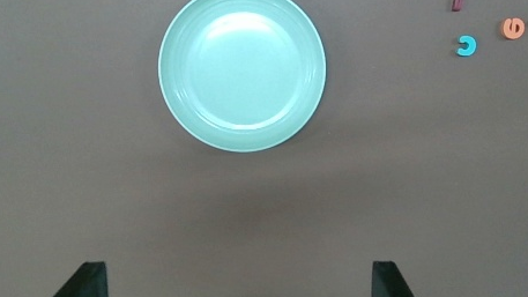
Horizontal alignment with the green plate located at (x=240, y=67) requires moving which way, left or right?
left
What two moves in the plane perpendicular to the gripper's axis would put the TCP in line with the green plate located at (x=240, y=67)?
3 centimeters left / 7 centimeters up
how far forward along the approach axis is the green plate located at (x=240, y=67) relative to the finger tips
39 centimeters
